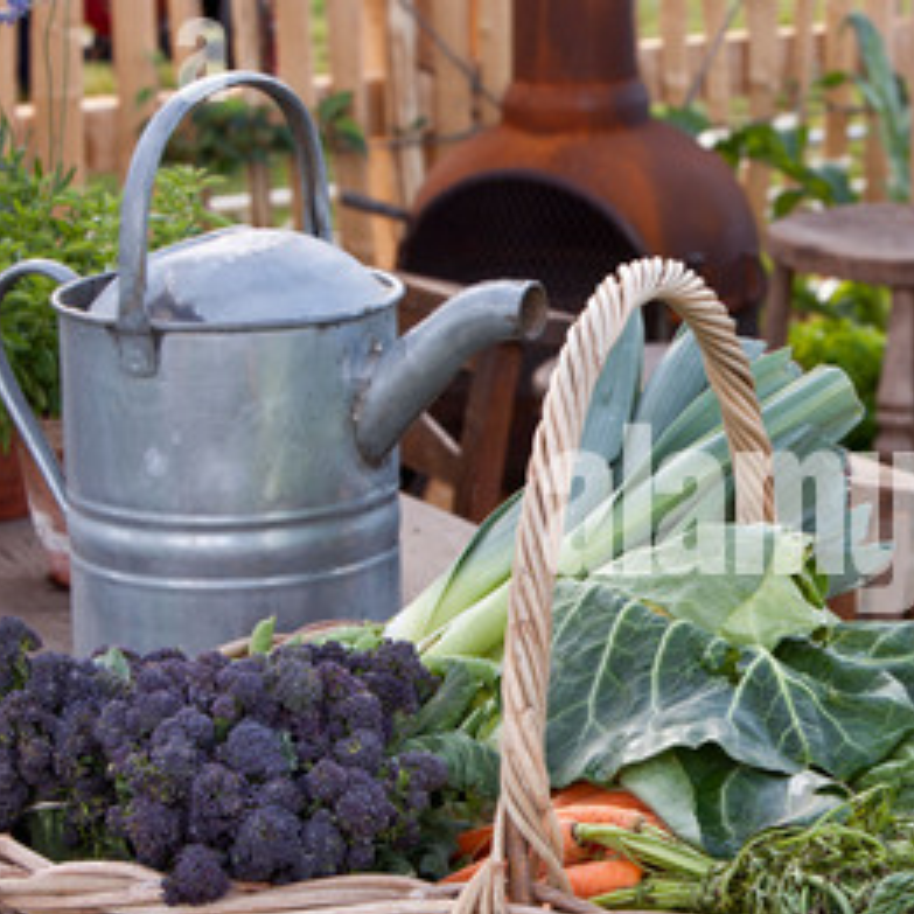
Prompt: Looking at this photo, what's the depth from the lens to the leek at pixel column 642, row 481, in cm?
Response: approximately 212.3 centimetres

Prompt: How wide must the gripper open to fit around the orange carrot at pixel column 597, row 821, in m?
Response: approximately 0.025 metres

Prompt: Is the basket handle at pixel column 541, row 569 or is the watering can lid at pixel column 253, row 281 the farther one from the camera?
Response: the watering can lid

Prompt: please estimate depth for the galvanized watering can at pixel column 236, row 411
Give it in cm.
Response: approximately 203.6 centimetres

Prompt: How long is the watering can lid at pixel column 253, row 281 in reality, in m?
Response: approximately 0.196 metres

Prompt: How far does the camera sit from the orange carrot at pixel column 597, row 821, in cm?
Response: approximately 183.4 centimetres

